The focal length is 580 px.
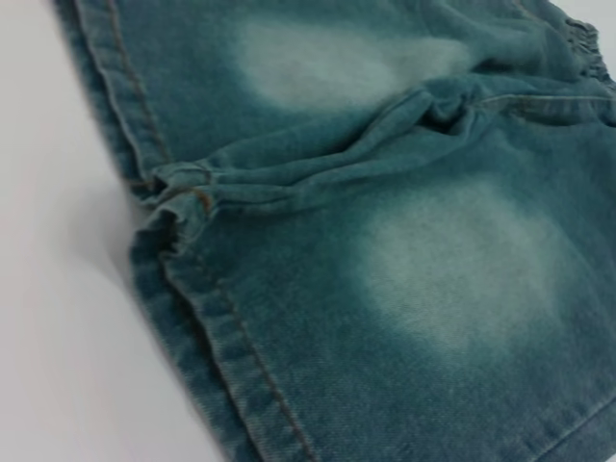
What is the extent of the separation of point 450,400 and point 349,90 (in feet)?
0.599

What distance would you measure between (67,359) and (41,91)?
0.393ft

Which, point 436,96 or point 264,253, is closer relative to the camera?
point 264,253

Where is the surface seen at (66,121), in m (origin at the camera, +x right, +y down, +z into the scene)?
(-0.098, -0.047, 0.247)

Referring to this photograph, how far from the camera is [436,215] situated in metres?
0.328

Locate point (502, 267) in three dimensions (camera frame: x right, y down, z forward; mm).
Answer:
(112, 18, 330)

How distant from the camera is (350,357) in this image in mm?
245

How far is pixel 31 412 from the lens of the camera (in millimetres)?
181

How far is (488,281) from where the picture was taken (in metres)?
0.318

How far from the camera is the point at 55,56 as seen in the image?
0.865 ft

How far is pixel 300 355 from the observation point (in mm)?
234

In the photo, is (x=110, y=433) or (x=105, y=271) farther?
(x=105, y=271)

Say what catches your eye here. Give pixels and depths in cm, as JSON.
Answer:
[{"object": "hems", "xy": [222, 347], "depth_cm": 21.8}]

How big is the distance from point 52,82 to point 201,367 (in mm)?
141

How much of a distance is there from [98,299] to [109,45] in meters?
0.133

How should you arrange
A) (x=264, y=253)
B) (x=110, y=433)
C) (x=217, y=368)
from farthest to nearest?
(x=264, y=253) → (x=217, y=368) → (x=110, y=433)

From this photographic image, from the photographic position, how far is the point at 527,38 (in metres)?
0.459

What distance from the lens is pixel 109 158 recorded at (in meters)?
0.247
